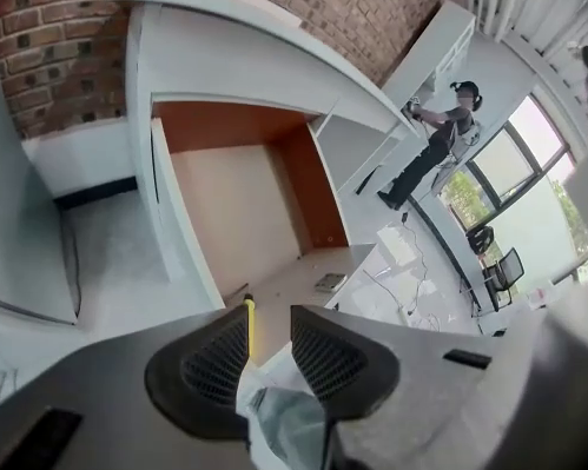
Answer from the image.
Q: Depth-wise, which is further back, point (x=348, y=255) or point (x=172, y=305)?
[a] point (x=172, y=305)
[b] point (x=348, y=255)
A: [a] point (x=172, y=305)
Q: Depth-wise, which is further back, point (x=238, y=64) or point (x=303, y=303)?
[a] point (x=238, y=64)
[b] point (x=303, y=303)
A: [b] point (x=303, y=303)
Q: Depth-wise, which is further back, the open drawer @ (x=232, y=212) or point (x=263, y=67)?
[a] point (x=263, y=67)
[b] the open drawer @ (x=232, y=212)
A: [b] the open drawer @ (x=232, y=212)
